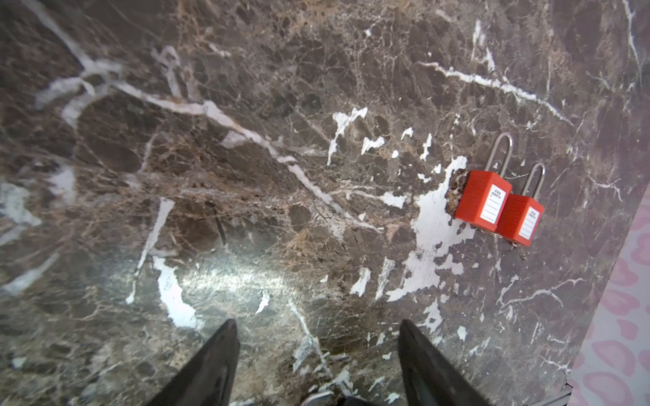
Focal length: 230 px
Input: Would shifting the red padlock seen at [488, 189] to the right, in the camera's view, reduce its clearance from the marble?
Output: no
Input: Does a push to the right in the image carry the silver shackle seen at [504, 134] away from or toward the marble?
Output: away from
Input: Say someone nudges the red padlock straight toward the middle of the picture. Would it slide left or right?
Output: left
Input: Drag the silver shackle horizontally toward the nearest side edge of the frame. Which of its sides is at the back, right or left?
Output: left
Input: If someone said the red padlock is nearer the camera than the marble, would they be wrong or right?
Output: wrong
